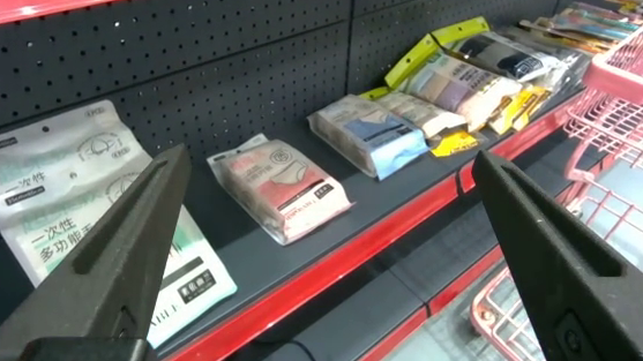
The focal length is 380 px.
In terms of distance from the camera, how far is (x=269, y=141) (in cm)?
65.1

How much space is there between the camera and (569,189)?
104.5cm

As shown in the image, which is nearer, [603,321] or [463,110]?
[603,321]

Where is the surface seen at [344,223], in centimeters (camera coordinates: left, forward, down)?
(-3.3, 56.7, 6.5)

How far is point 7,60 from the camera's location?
0.434 meters

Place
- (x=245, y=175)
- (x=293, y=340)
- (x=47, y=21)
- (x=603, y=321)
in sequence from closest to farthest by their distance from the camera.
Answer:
(x=603, y=321) → (x=47, y=21) → (x=245, y=175) → (x=293, y=340)

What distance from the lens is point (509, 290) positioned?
1039 millimetres

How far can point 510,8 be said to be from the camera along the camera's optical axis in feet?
3.230

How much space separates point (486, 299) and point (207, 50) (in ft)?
2.652

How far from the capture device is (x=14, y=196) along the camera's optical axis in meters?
0.444

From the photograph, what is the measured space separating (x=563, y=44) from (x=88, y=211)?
1.095m

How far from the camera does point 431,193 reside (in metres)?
0.632

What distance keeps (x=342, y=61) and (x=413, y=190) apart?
1.002ft

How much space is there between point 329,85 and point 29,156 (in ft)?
1.698

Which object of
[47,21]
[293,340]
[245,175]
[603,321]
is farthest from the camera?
[293,340]

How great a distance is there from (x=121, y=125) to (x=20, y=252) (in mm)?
207

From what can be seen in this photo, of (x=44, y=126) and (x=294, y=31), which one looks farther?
(x=294, y=31)

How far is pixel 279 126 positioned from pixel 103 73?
32.2 cm

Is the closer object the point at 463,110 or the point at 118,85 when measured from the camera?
the point at 118,85

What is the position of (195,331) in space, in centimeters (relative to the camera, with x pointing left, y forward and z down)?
(14.7, 43.2, 17.7)

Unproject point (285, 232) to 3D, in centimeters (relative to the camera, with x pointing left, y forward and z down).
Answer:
(5.0, 51.7, 7.2)

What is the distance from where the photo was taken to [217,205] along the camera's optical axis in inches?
23.12

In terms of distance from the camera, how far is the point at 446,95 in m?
0.745
